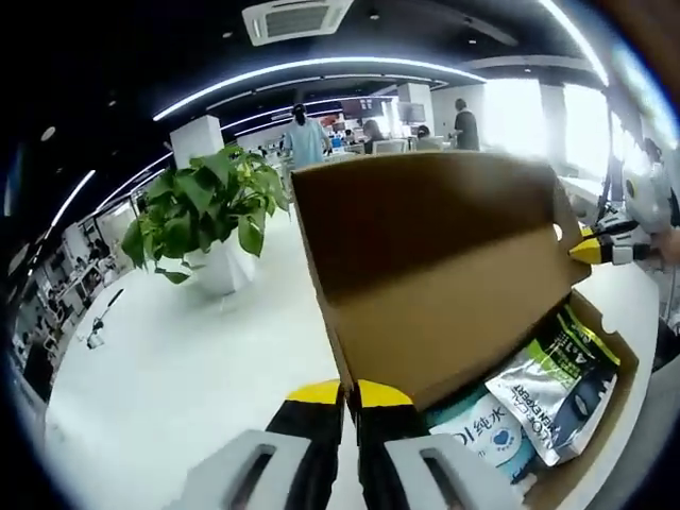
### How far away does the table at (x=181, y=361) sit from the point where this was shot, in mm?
293 mm

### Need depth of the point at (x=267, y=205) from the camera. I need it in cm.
42.6 cm

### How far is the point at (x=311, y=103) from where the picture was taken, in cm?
453.4 cm

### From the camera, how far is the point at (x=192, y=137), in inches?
131.9 in

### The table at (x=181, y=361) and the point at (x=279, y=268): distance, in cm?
29.5 cm

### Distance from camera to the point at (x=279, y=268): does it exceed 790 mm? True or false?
false

